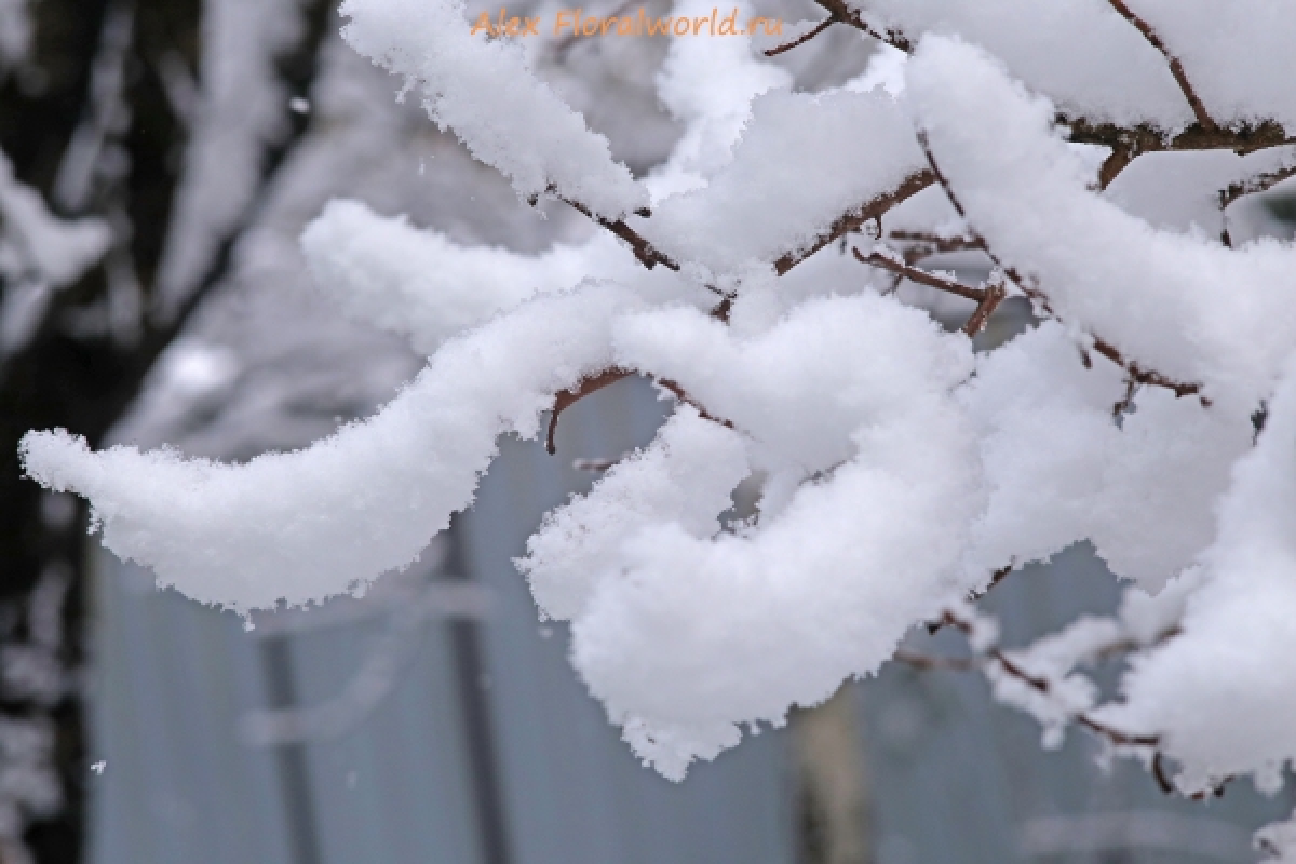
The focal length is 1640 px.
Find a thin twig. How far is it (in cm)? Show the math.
Pixel: (1046, 305)
Edges: (919, 141), (1208, 407)
Apparent size = sqrt((1208 - 919)**2 + (407 - 141)**2) = 393 px
True size ~ 14.5 cm
Distance = focal length * true size / apparent size = 1640 * 14.5 / 393 = 60.5 cm
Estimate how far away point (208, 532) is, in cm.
62.2
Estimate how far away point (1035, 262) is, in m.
0.578
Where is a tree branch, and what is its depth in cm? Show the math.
Pixel: (858, 219)
Edges: (774, 271), (932, 173)
Apparent size = sqrt((932 - 774)**2 + (271 - 173)**2) = 186 px
True size ~ 7.5 cm
Distance = focal length * true size / apparent size = 1640 * 7.5 / 186 = 66.1 cm
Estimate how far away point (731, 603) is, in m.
0.521
